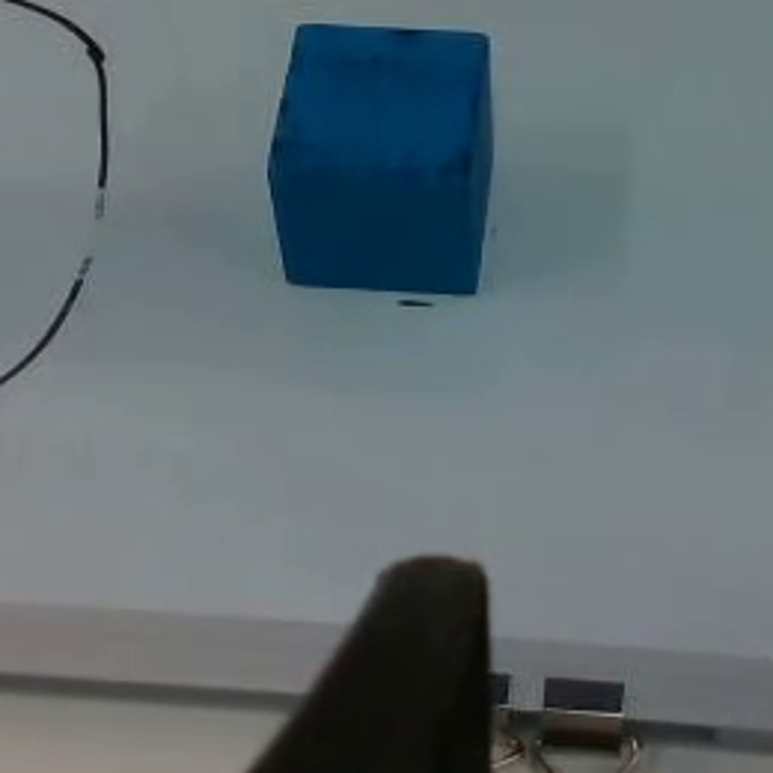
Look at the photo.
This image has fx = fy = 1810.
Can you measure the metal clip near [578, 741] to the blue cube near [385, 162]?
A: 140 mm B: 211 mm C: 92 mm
A: 140 mm
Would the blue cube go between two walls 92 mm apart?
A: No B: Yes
B: Yes
